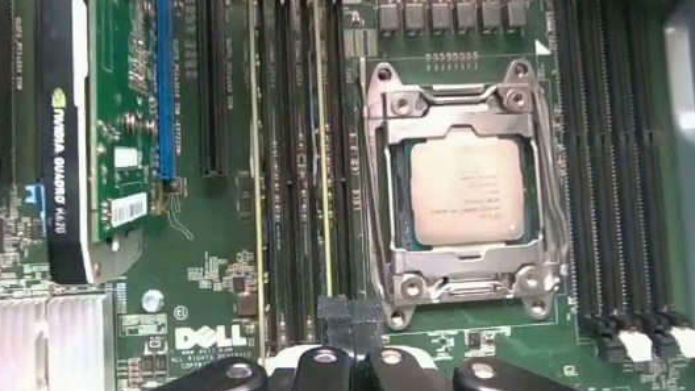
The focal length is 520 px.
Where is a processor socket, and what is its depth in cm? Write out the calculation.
Pixel: (465, 191)
Edge pixels: (463, 127), (470, 243)
Size in pixels = √((470 − 463)² + (243 − 127)²) = 116 px
True size ≈ 4.4 cm
Depth = focal length × true size / size in pixels = 520 × 4.4 / 116 = 19.7 cm
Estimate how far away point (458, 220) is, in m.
0.198
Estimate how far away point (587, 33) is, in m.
0.211
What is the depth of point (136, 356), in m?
0.195
